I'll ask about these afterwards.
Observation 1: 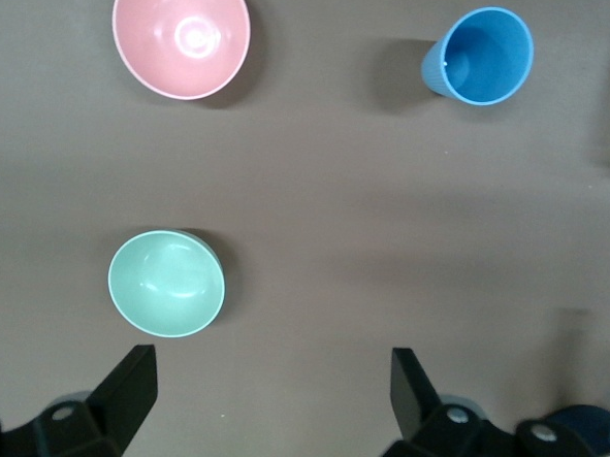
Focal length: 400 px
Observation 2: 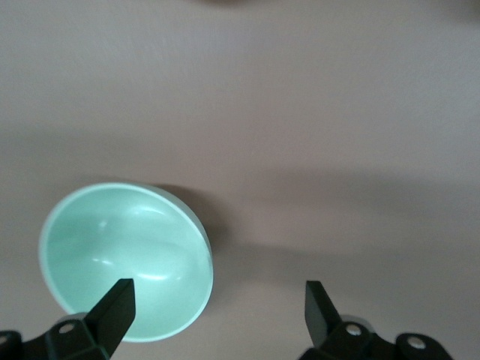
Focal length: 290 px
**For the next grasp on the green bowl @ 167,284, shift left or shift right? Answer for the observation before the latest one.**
Left.

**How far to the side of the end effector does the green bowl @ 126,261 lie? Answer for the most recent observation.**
Left 9.7 cm.

